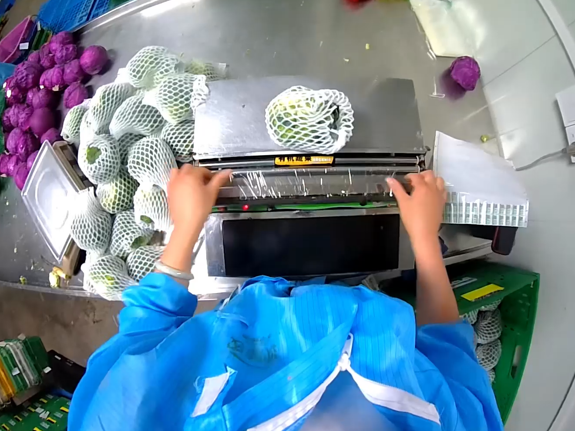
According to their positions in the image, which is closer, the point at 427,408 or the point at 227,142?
the point at 427,408

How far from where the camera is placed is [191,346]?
0.237m

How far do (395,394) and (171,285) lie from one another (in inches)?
13.47

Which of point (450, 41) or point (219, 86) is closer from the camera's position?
point (219, 86)

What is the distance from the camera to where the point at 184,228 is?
0.409m

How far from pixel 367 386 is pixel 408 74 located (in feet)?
2.754

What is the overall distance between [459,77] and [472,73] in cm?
4.7

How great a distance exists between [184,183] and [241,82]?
0.253 metres

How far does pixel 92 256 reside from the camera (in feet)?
1.924

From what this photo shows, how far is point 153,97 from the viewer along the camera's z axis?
51.9 centimetres

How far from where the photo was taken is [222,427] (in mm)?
123

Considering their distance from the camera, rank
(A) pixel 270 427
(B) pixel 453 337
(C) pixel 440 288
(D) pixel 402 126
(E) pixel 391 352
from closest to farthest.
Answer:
(A) pixel 270 427 → (E) pixel 391 352 → (B) pixel 453 337 → (C) pixel 440 288 → (D) pixel 402 126

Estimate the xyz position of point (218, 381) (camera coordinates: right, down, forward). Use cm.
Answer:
(-5.2, 12.9, 17.2)

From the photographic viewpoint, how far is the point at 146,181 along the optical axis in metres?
0.555

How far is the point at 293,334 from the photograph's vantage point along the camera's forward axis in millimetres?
216

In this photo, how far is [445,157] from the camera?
2.126 feet

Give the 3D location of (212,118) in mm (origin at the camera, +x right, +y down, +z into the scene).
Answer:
(-154, -199, 513)

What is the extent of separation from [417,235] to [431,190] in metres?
0.084

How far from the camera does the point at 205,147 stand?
515mm

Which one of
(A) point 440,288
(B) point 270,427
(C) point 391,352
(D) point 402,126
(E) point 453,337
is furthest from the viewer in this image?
(D) point 402,126

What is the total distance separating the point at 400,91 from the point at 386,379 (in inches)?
21.64

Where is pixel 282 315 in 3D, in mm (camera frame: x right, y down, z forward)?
(-4, 94, 238)

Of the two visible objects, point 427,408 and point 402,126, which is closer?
point 427,408
